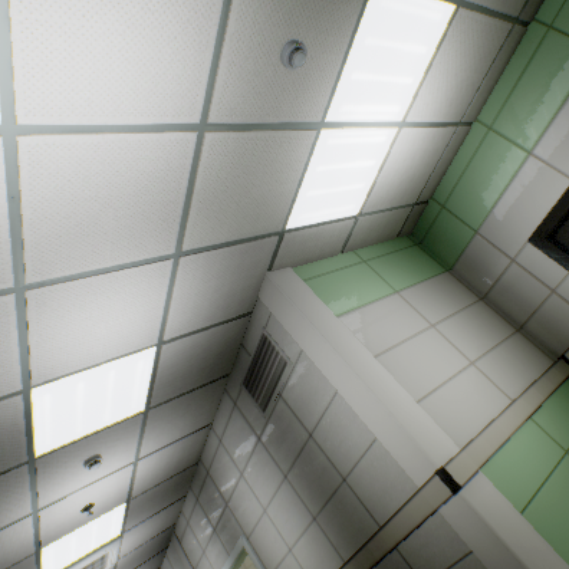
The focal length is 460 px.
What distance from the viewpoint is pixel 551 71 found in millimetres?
4065

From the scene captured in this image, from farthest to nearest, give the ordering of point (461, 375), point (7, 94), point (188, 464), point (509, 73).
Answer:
point (188, 464), point (509, 73), point (461, 375), point (7, 94)

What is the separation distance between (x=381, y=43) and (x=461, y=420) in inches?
115

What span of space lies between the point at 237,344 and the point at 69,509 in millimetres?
2494

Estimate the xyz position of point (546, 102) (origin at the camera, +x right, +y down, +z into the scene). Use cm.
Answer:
(249, -173, 415)

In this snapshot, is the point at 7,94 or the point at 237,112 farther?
the point at 237,112

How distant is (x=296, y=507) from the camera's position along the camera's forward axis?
486cm

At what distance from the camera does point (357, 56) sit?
10.1 ft

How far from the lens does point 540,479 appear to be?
3463 mm

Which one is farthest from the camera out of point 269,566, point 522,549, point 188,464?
point 188,464

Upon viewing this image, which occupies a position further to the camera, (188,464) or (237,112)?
(188,464)

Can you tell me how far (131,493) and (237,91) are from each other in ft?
16.7

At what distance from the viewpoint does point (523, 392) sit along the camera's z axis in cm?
405

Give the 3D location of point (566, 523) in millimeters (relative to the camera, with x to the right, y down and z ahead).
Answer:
(2016, 1696, 3240)

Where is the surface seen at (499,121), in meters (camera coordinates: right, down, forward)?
(2.21, -1.68, 4.53)

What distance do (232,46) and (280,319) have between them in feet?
7.91

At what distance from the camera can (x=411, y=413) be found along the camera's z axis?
3.54 meters

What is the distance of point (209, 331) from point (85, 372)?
1101 mm

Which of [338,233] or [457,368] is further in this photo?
[338,233]

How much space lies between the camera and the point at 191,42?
233cm

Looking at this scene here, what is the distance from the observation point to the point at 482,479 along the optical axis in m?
3.28

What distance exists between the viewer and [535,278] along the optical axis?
15.2 feet

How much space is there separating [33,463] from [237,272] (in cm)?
238
